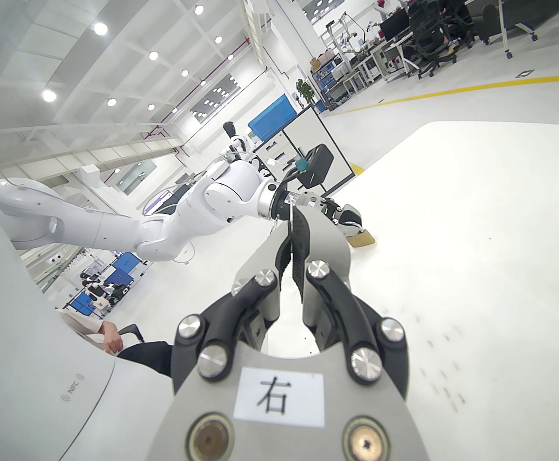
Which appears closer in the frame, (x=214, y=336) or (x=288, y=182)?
(x=214, y=336)

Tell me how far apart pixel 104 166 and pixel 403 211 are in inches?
231.73

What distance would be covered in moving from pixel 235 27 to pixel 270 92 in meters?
1.560

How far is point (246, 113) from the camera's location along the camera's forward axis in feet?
18.109

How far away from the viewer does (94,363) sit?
29.8cm

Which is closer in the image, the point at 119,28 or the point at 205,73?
the point at 119,28

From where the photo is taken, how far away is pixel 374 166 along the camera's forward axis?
576mm

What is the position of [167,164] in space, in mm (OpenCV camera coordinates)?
(-2964, -1447, 5451)

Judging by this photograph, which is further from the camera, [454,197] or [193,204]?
[193,204]

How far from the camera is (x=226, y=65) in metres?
5.277

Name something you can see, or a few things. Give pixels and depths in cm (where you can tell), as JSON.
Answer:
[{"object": "key", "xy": [291, 220]}, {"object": "small brass padlock", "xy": [360, 238], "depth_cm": 36.9}]

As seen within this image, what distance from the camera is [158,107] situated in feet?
16.864

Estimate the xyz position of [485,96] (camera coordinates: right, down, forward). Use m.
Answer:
(1.846, -1.106, 1.735)

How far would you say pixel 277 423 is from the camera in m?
0.047

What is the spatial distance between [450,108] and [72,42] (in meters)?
4.592

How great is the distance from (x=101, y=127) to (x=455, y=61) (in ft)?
21.315

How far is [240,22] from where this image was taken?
14.790 feet

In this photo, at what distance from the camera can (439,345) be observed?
0.648 ft
